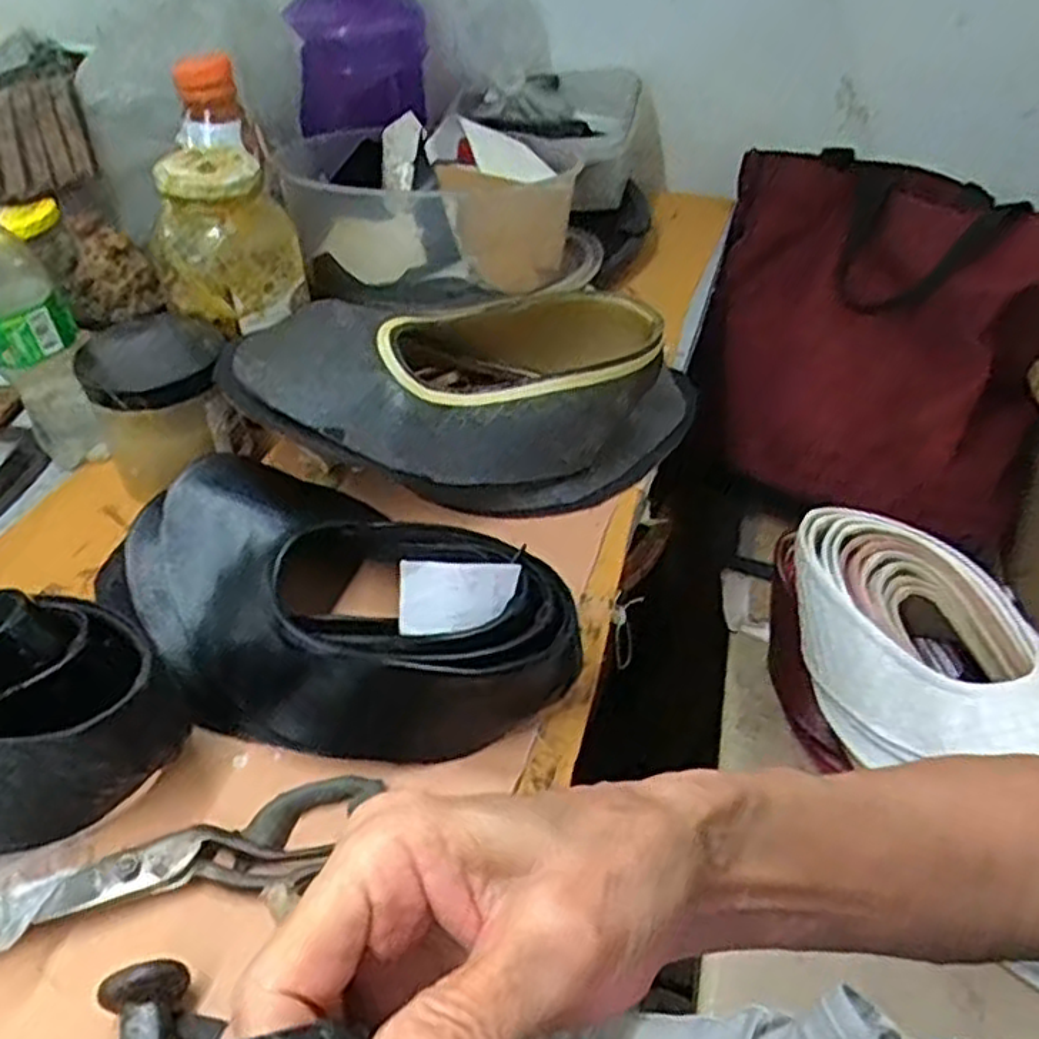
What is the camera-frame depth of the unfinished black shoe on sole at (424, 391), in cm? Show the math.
Opposite edges: (233, 406), (689, 388)
Real size across the line of sight ≈ 30.2 cm
Apparent size = √((689 − 233)² + (406 − 388)²) = 456 px
Focal length ≈ 890 px
Distance from the camera = focal length × real size ÷ apparent size = 890 × 30.2 ÷ 456 = 58.9 cm
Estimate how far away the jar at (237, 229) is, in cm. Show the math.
Opposite edges: (227, 146), (228, 331)
Real size across the line of sight ≈ 12.1 cm
Apparent size = √((228 − 227)² + (331 − 146)²) = 185 px
Distance from the camera = focal length × real size ÷ apparent size = 890 × 12.1 ÷ 185 = 58.2 cm
